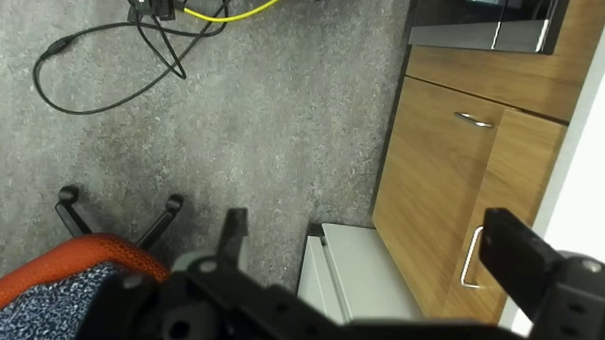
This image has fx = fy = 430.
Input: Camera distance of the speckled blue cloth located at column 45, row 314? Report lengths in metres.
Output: 0.92
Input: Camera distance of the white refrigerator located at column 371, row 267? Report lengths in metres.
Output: 1.22
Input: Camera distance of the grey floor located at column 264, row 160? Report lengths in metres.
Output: 1.43
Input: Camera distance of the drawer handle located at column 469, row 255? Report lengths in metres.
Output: 0.73
